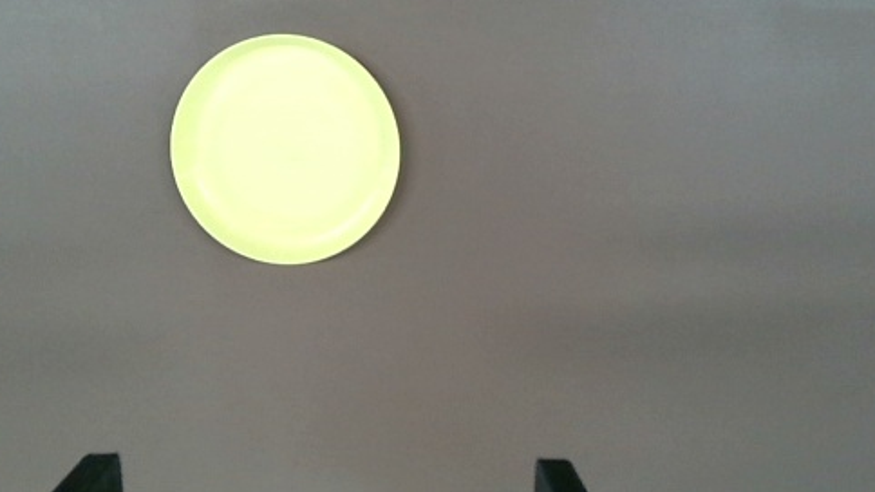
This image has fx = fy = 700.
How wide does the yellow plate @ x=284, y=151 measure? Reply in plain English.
From the image, the width of the yellow plate @ x=284, y=151 is estimated at 18.8 cm.
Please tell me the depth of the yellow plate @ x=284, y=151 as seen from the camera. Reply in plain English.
In camera coordinates, the yellow plate @ x=284, y=151 has a depth of 57.7 cm.
